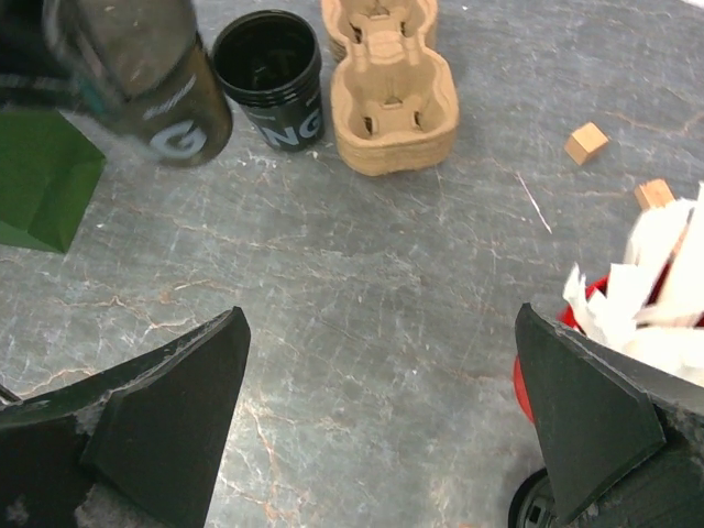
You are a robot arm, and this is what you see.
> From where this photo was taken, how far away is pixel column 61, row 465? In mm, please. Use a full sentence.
Along the camera's viewing axis, pixel column 61, row 465 is 67 mm out.
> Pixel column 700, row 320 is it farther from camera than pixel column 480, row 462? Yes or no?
no
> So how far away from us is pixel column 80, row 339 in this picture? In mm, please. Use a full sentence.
By my estimate, pixel column 80, row 339 is 443 mm from the camera.
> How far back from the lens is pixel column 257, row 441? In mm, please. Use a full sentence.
Looking through the camera, pixel column 257, row 441 is about 396 mm away.
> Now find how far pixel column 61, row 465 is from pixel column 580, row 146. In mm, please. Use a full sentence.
The direct distance between pixel column 580, row 146 and pixel column 61, row 465 works out to 467 mm.
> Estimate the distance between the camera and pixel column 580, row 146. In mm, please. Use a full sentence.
The distance from the camera to pixel column 580, row 146 comes out to 433 mm.
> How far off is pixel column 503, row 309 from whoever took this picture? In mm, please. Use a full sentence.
From the lens, pixel column 503, row 309 is about 409 mm away.
